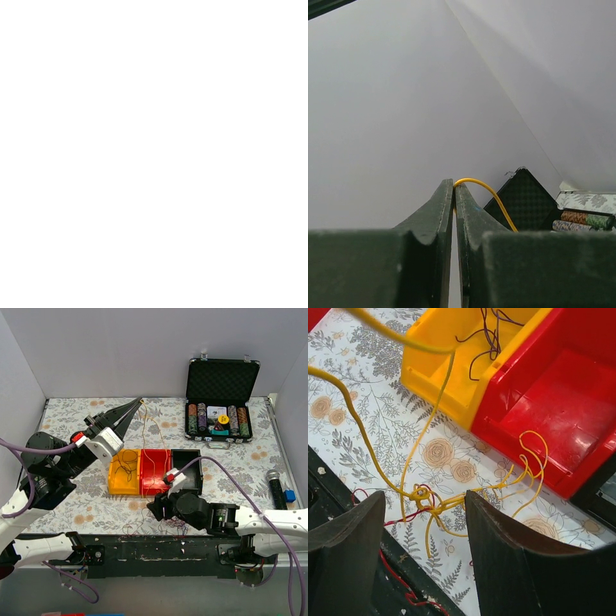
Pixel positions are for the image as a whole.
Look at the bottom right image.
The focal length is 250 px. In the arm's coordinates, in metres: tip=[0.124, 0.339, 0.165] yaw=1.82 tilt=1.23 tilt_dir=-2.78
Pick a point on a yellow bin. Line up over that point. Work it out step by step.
Yellow bin: at (433, 334)
Spot straight below the gripper: (465, 524)
Gap right in the picture: about -0.019 m
Gap up in the picture: about 0.222 m
Picture right, in the arm's axes = (cos(yaw), sin(yaw)) = (cos(1.82), sin(1.82)) = (-0.247, 0.969)
Picture up, in the arm's axes = (-sin(yaw), cos(yaw)) = (-0.969, -0.247)
Move = gap right * picture right + gap up * picture up = -0.019 * (-0.247, 0.969) + 0.222 * (-0.969, -0.247) = (-0.210, -0.073) m
Goal = tip + move = (0.124, 0.339) + (-0.210, -0.073) = (-0.086, 0.266) m
Length of the move = sqrt((-0.210)^2 + (-0.073)^2) = 0.222 m
Already lined up (within 0.02 m)? 0.222 >= 0.02, so no
